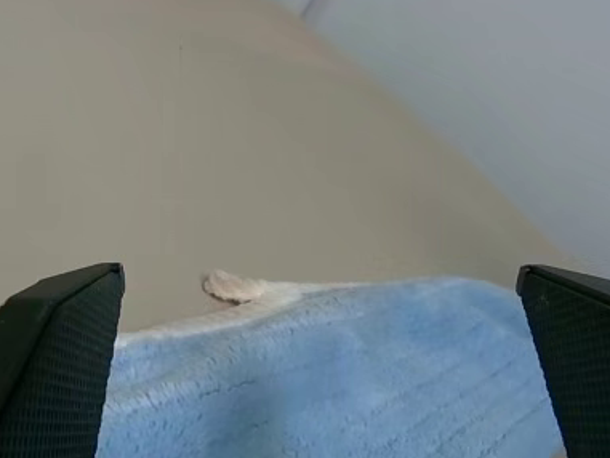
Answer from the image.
[INFO] towel pixel: column 303, row 437
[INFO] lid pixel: not visible
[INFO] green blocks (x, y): no green blocks in view
